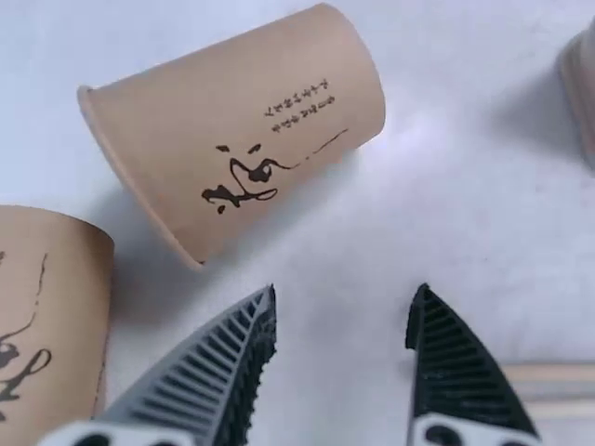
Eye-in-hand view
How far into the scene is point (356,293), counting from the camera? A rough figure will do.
0.16 metres from the camera.
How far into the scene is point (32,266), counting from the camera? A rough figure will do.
0.13 metres from the camera.
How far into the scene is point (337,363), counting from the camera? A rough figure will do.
0.15 metres from the camera.
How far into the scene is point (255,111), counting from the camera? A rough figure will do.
0.12 metres from the camera.
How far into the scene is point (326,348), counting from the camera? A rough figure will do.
0.16 metres from the camera.
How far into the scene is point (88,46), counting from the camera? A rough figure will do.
0.23 metres from the camera.
